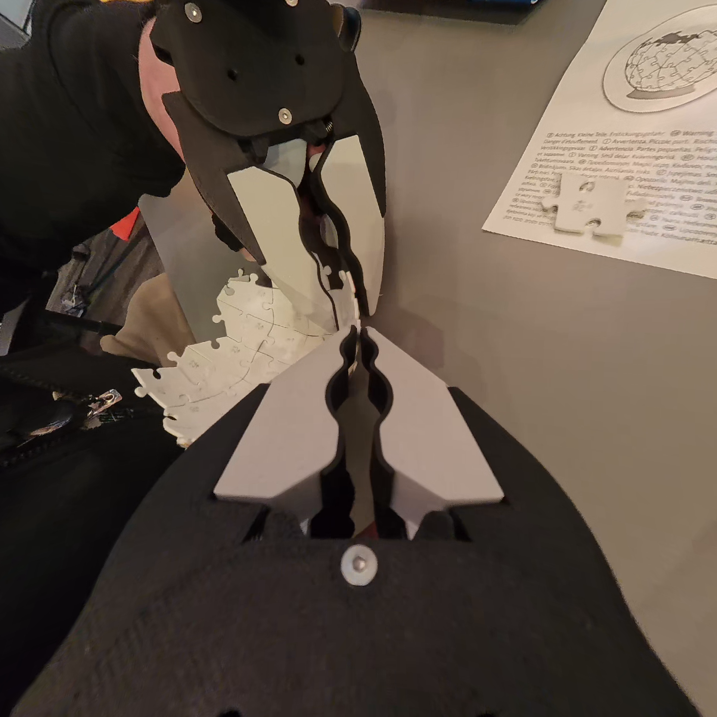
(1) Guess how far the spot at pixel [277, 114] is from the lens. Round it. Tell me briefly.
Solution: Looks like 5in.
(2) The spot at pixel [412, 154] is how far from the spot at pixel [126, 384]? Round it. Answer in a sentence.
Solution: I'd say 12in.
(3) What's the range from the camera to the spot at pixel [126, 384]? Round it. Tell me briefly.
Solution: About 10in from the camera.
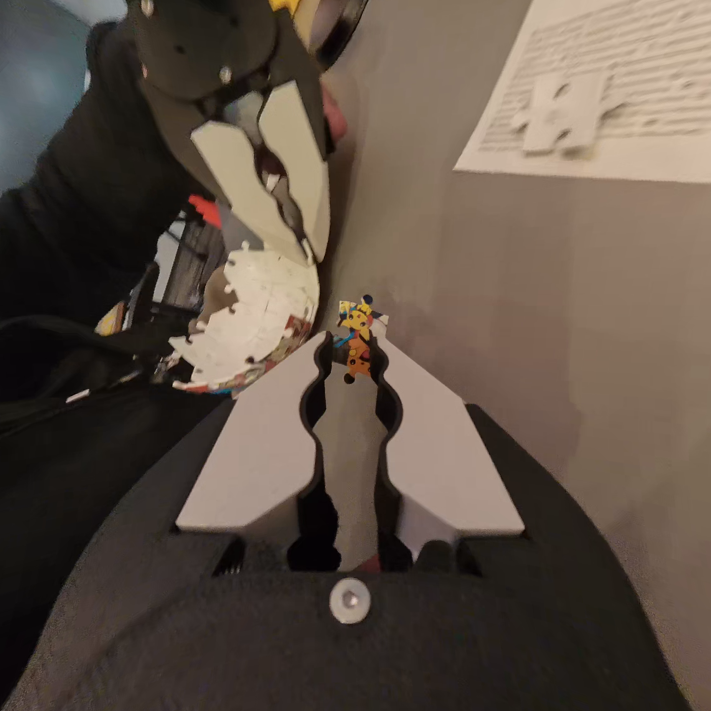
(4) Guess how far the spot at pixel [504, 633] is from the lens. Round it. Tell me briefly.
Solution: Looks like 2in.
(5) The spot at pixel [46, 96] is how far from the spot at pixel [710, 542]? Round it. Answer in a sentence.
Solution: I'd say 163in.
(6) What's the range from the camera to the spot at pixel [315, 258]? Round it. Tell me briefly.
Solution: About 9in from the camera.
